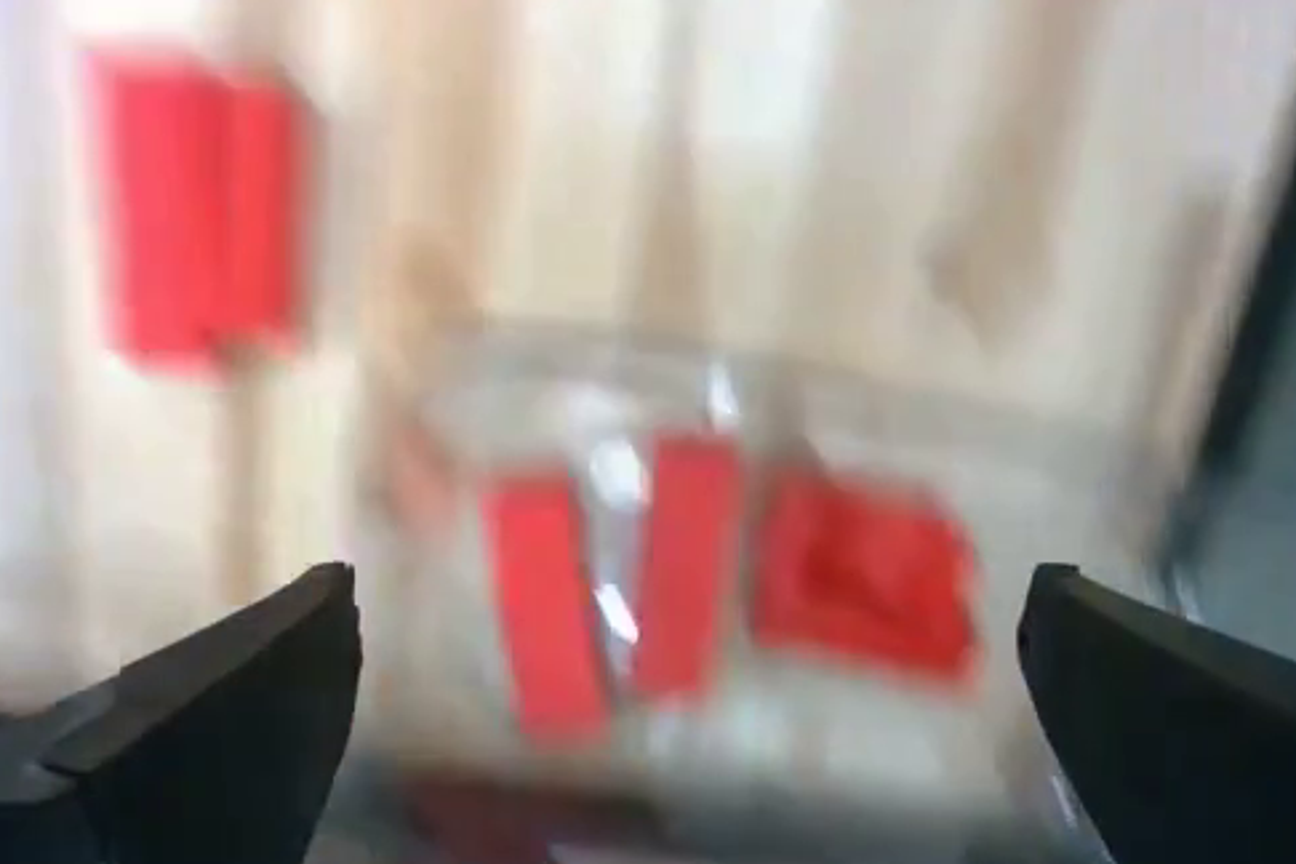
Estimate how far from the lens the red block at column 532, row 510 is.
Options: 16.9 in | 26.1 in | 40.2 in | 11.0 in
11.0 in
Not the length, the width: how wide is the red block at column 532, row 510?
Options: 2.5 in | 5.2 in | 1.2 in | 0.6 in
1.2 in
